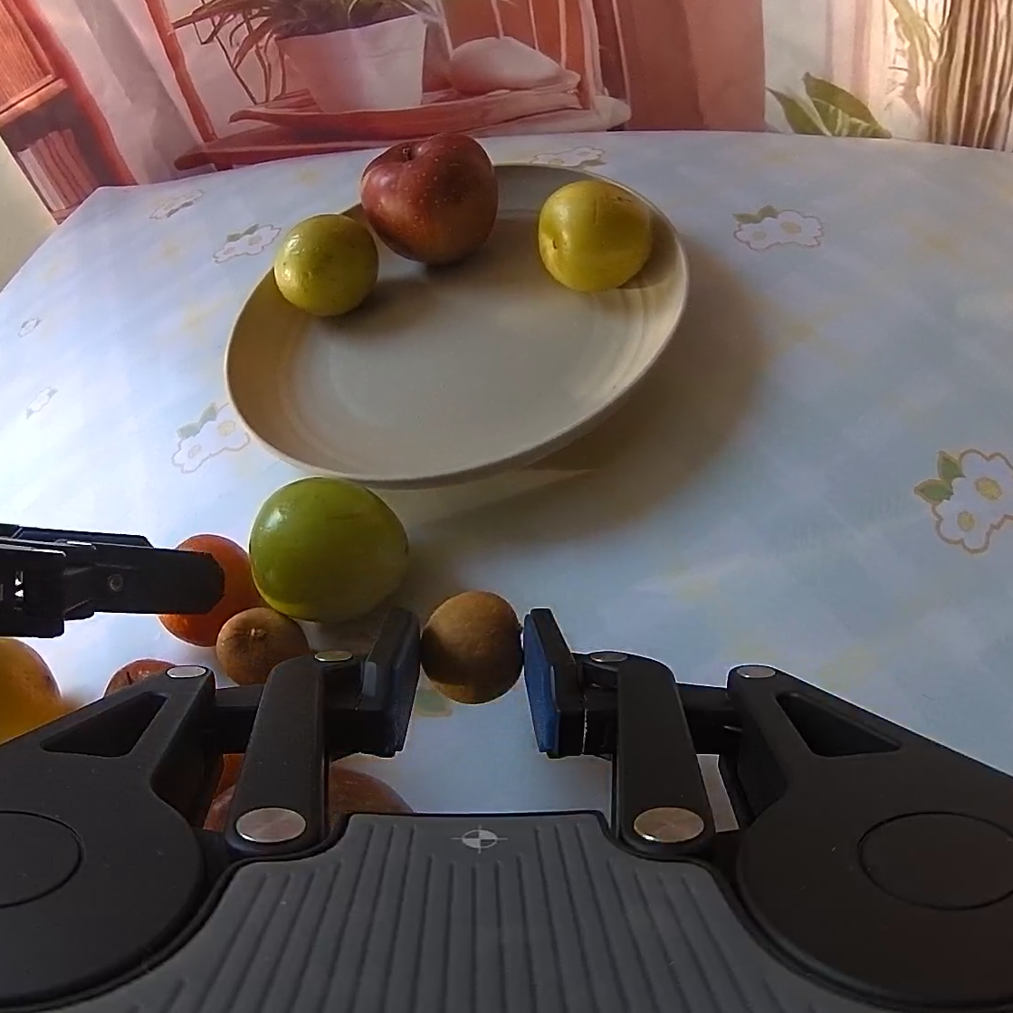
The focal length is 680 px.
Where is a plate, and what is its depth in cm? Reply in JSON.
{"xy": [474, 369], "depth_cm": 26.9}
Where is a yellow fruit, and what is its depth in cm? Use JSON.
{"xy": [595, 230], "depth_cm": 24.9}
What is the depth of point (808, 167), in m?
0.318
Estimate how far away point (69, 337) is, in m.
0.393
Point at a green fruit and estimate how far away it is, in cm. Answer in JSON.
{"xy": [329, 549], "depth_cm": 19.3}
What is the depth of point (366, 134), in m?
0.552
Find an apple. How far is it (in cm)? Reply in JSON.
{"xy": [429, 197], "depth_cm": 27.3}
